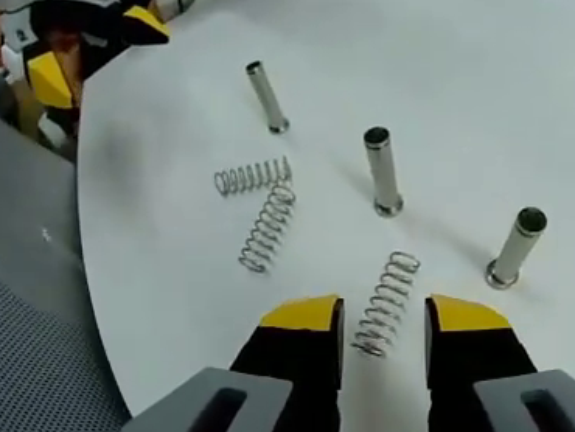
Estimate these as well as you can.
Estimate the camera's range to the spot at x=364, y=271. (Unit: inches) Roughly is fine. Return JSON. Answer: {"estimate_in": 6}
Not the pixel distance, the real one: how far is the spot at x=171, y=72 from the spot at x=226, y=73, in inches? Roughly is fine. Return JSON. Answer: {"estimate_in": 4}
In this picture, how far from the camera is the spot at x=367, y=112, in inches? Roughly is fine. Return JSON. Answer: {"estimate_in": 9}
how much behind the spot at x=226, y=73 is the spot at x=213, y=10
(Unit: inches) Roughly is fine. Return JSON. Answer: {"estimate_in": 6}
